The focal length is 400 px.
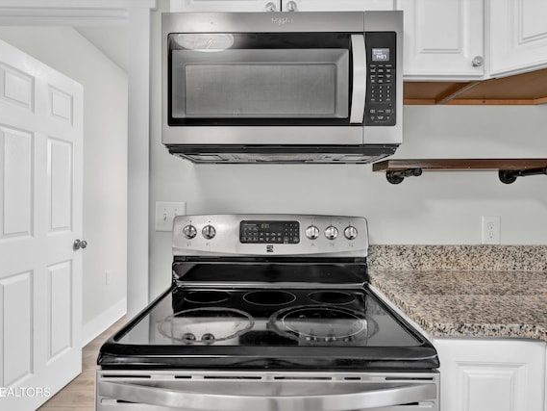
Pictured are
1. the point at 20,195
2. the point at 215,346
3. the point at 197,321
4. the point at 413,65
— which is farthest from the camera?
the point at 20,195

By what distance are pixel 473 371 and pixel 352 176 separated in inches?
35.0

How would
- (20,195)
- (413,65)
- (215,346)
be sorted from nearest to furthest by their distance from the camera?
(215,346)
(413,65)
(20,195)

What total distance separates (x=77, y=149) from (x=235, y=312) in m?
1.83

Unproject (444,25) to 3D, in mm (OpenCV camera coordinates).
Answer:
(579, -609, 1359)

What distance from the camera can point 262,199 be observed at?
1653mm

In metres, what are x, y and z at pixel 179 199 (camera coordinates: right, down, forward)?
(-0.39, -0.02, 1.66)

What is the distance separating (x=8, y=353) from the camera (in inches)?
74.0

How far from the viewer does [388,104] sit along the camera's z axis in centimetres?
126

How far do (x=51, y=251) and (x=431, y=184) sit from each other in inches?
77.9

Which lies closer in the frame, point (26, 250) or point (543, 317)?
point (543, 317)

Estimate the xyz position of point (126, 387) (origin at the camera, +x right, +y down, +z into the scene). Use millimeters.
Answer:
(-321, 397, 872)

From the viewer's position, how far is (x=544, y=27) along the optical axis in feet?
4.14

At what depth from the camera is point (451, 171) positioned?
1652mm

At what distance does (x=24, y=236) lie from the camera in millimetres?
1996

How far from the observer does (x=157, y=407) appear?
873mm

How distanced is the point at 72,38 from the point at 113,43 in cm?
33

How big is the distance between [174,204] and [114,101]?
2687 millimetres

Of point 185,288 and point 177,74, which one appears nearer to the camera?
point 177,74

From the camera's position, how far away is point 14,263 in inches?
75.7

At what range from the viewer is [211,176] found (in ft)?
5.43

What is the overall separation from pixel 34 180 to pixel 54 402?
49.1 inches

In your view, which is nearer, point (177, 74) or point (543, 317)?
point (543, 317)
